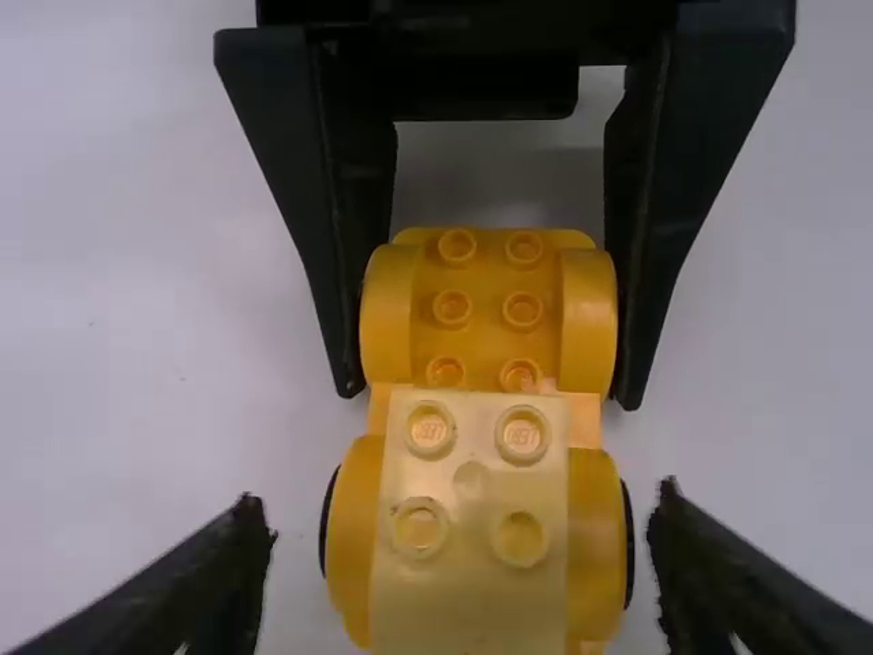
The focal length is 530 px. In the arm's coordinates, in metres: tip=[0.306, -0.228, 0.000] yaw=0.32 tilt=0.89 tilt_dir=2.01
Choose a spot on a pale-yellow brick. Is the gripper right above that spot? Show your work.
Pale-yellow brick: pixel (471, 586)
Spot straight below the gripper: (450, 525)
Error right in the picture ≈ 0.003 m
Error up in the picture ≈ -0.009 m
Picture right, in the arm's axes = (cos(yaw), sin(yaw)) = (cos(0.32), sin(0.32)) = (0.949, 0.315)
Picture up, in the arm's axes = (-sin(yaw), cos(yaw)) = (-0.315, 0.949)
Move = error right × picture right + error up × picture up = 0.003 × (0.949, 0.315) + (-0.009) × (-0.315, 0.949) = (0.006, -0.008) m
New position = tip + move = (0.306, -0.228) + (0.006, -0.008) = (0.312, -0.236) m
Distance to move = √(0.006² + (-0.008)²) = 0.010 m
Lined up (within 0.02 m)? 0.010 < 0.02, so yes
